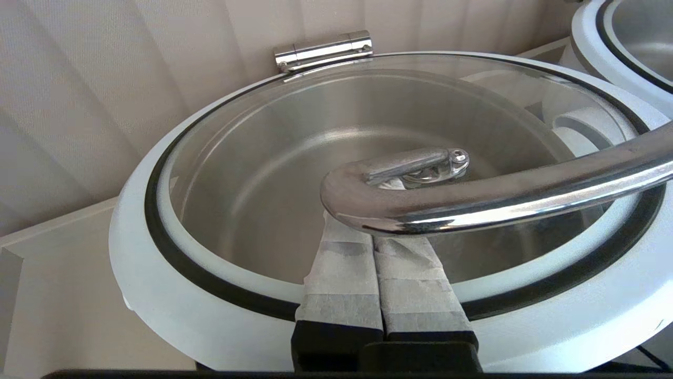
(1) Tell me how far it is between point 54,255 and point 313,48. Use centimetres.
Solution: 37.9 centimetres
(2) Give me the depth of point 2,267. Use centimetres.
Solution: 36.8 centimetres
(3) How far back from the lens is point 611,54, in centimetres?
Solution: 32.9 centimetres
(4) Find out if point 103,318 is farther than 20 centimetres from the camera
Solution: Yes
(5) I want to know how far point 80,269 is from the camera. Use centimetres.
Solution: 37.2 centimetres
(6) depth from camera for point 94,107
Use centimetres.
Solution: 36.4 centimetres
